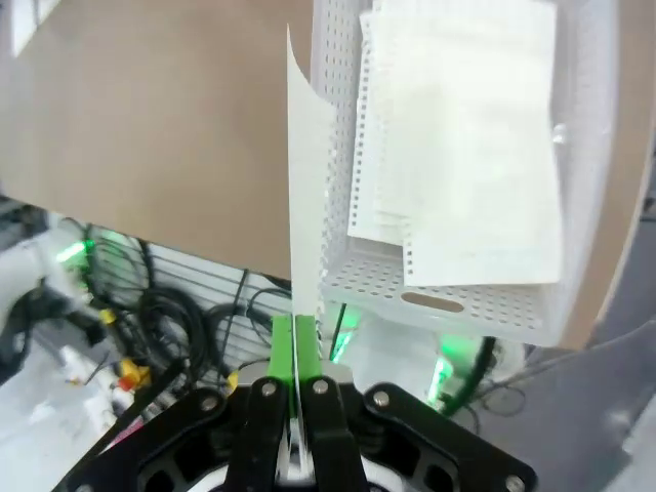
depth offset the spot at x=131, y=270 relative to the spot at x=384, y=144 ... 42.8 cm
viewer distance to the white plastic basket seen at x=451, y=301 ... 29.7 cm
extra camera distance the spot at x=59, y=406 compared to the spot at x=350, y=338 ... 16.1 cm
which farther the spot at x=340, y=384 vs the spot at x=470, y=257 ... the spot at x=470, y=257
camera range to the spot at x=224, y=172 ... 39.3 cm
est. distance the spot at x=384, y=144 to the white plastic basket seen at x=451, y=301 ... 14.8 cm
